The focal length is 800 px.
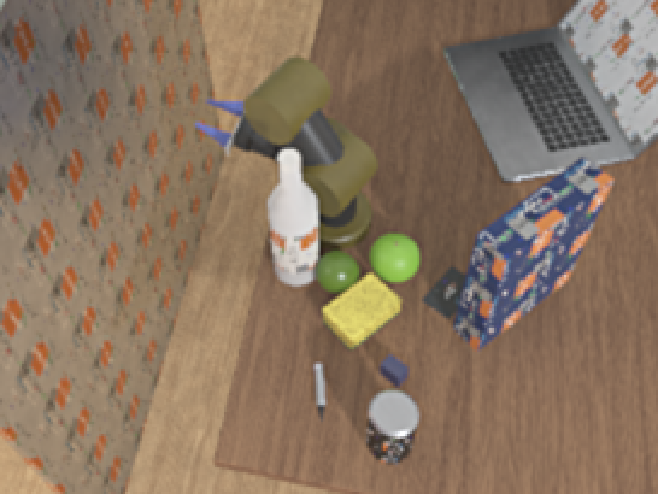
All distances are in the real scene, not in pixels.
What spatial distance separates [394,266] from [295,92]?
12.82 inches

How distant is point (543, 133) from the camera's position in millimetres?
1534

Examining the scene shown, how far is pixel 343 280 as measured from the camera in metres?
1.32

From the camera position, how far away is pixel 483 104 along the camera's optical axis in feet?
5.17

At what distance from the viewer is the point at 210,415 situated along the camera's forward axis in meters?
2.12

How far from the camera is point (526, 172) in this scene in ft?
4.88

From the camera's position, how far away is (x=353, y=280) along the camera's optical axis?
52.36 inches

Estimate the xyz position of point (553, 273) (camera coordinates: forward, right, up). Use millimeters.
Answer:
(1290, 332, -36)

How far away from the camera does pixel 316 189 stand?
1.29 meters

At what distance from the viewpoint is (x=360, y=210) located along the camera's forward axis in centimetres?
141.6

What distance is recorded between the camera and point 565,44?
1.66 meters

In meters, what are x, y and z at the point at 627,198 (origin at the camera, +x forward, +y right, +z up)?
(1.473, 0.505, 0.088)

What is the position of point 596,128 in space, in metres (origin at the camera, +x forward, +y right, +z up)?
(1.540, 0.479, 0.219)

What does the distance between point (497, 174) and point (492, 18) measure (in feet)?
1.36
